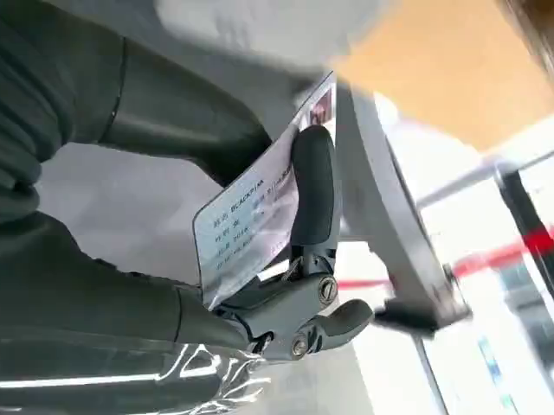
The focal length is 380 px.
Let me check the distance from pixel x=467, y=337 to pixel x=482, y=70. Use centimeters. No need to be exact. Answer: 375 centimeters.
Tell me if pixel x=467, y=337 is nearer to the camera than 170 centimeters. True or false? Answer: False.
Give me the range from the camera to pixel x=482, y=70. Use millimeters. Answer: 365 millimeters.
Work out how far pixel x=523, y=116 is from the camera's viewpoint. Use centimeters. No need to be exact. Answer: 51 centimeters.
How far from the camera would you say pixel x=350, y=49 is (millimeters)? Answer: 282 millimeters.
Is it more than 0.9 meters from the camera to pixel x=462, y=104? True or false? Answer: False.
